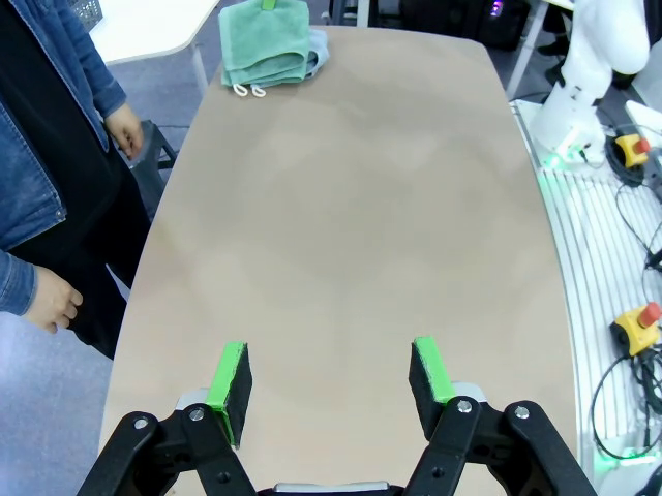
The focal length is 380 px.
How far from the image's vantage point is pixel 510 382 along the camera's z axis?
1.324 feet

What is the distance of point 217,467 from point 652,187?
3.799 feet

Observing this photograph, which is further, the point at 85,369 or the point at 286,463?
the point at 85,369

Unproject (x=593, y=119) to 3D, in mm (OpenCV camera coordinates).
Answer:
(608, -313, 676)

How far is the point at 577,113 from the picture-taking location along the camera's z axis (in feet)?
2.15

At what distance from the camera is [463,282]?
1.534 feet

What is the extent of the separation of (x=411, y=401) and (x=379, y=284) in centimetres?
15.0

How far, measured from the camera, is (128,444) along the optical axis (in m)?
0.08

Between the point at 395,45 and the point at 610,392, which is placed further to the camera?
the point at 395,45

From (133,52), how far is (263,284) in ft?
2.51

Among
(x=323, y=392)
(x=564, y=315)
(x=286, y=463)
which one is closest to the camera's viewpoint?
(x=286, y=463)

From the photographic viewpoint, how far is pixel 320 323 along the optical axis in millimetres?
443

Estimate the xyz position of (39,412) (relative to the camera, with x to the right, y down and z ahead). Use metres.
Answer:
(-1.229, 0.670, 1.143)

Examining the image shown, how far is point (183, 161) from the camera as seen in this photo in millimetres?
572

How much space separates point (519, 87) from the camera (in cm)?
200.2

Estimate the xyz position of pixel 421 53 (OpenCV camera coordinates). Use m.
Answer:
(0.200, -0.442, 0.725)

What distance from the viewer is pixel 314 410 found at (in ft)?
1.29

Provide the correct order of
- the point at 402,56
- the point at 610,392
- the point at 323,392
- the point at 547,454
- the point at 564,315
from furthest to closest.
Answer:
the point at 402,56, the point at 610,392, the point at 564,315, the point at 323,392, the point at 547,454

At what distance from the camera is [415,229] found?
1.658 feet

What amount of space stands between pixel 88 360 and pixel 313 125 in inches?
52.70

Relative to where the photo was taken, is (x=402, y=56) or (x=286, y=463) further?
(x=402, y=56)

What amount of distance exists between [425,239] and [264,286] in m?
0.22

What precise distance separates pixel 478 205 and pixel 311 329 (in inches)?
12.01
